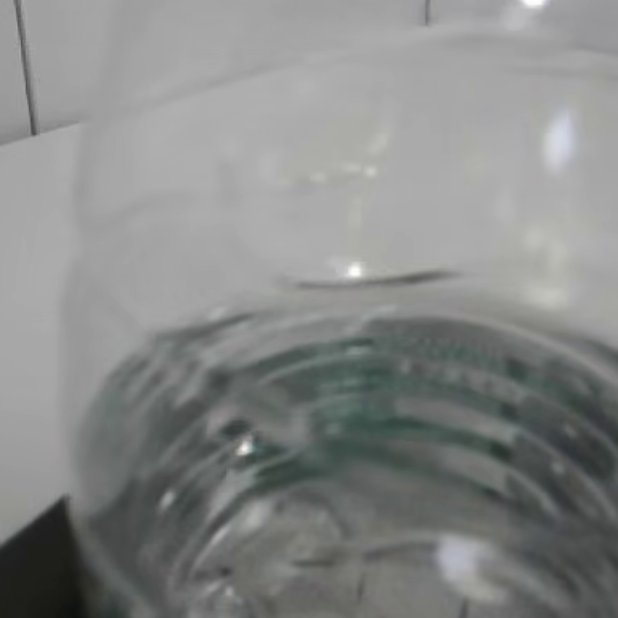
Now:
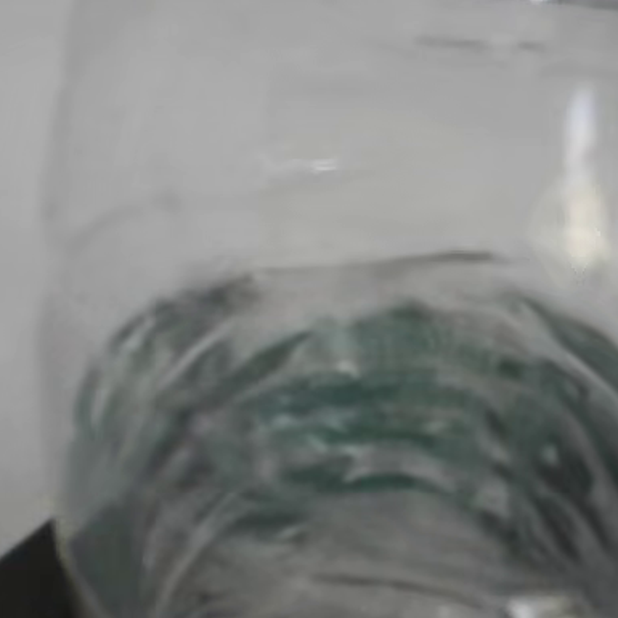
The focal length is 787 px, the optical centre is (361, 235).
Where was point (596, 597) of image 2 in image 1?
on the gripper
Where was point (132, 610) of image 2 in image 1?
on the gripper
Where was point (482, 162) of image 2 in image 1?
out of view
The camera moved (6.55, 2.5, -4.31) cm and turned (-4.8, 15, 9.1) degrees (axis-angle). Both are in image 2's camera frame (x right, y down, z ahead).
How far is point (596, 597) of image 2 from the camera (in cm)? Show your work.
Match in image 1: it moves with the camera, so can't triangulate
Depth by eye ≈ 10.1 cm
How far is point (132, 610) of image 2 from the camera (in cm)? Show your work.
Match in image 1: it moves with the camera, so can't triangulate
Depth by eye ≈ 8.9 cm
